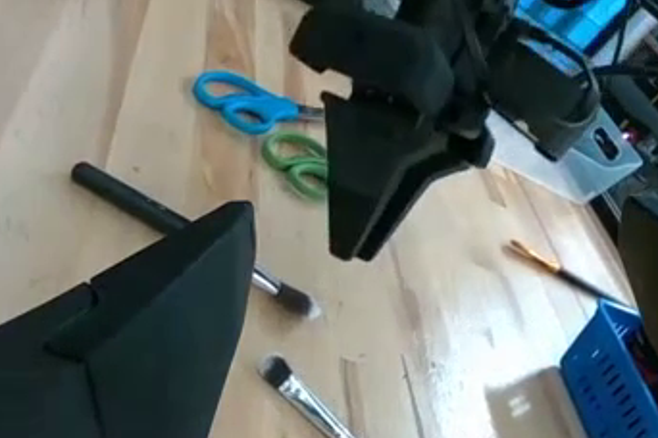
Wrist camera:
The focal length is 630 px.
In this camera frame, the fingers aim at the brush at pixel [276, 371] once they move down.
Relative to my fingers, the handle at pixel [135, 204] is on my left.
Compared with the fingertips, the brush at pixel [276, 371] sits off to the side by 6cm to the left.
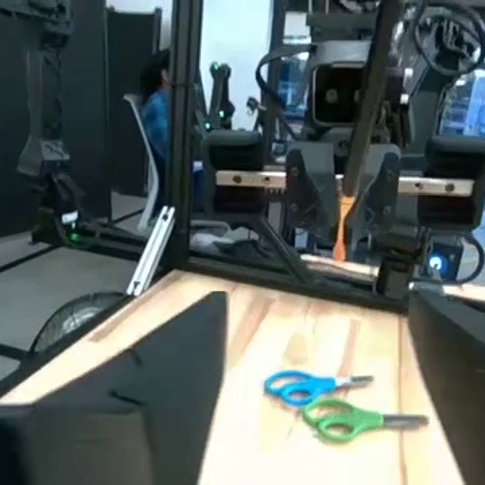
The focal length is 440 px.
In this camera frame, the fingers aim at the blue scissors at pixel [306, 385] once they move down.
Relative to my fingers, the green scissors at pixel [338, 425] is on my right.
